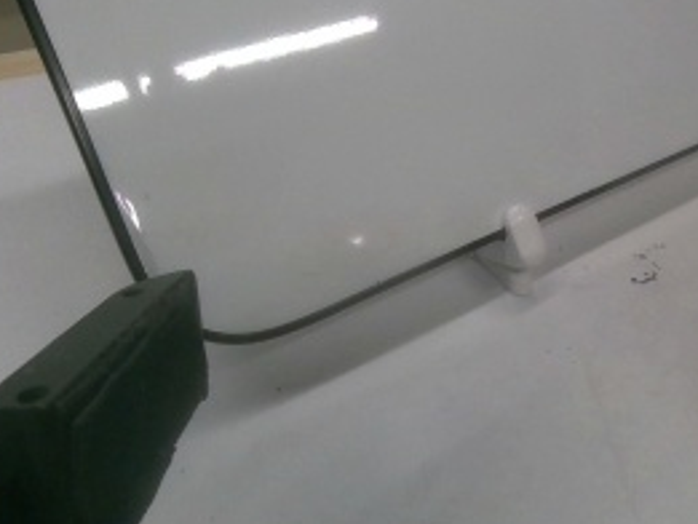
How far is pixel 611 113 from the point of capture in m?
0.225

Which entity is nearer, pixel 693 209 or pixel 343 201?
pixel 343 201

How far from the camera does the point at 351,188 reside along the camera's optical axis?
0.608 feet

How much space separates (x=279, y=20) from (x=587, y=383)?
0.154 meters

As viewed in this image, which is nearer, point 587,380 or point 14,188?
point 587,380

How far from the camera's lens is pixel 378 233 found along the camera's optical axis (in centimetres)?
18.8

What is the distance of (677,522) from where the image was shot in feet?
0.512

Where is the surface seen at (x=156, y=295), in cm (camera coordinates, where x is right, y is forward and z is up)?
(-2.7, 8.5, -0.5)

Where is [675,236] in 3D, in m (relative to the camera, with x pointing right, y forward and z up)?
(0.143, 0.242, 0.011)

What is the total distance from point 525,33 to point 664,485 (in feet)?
0.527

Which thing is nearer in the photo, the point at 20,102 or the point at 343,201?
the point at 343,201

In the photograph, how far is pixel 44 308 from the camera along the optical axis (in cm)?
22.1

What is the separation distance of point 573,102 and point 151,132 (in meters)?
0.153

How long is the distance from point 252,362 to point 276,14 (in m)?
0.112

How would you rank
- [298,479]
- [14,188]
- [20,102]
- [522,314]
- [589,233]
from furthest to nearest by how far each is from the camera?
[20,102] > [14,188] > [589,233] > [522,314] > [298,479]

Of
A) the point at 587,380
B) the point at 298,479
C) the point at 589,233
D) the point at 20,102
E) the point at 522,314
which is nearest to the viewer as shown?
the point at 298,479

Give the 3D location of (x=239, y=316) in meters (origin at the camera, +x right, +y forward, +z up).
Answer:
(-0.032, 0.174, -0.016)

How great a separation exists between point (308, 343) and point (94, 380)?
0.140 meters

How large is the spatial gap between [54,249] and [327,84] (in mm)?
136

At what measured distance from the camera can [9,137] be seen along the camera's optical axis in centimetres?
30.2

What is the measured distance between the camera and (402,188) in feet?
0.628

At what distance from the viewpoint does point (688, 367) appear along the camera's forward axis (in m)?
0.193

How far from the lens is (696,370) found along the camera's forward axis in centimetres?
19.2
